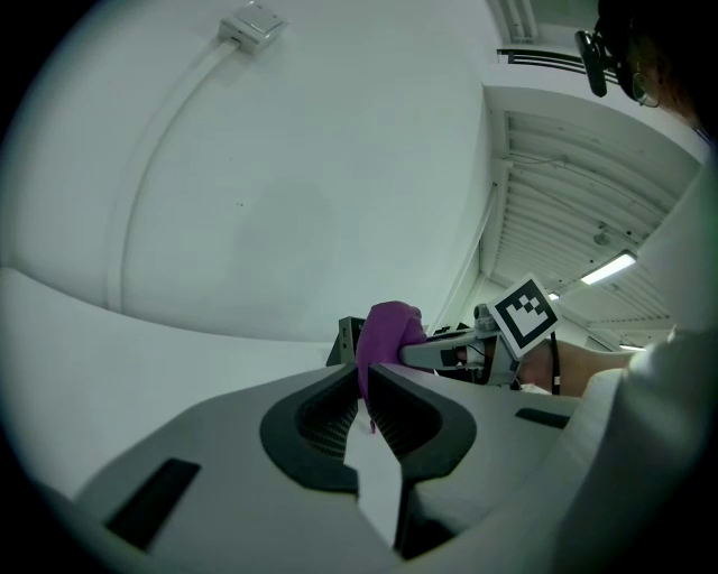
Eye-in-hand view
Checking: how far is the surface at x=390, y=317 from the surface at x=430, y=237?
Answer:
69.7 cm
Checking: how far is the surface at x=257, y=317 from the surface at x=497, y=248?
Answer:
419.6 cm
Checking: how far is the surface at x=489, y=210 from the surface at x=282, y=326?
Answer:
223.9 cm
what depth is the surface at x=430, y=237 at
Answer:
78.3 cm
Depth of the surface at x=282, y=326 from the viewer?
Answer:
39.5 cm
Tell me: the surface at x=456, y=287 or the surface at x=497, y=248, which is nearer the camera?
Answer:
The surface at x=456, y=287
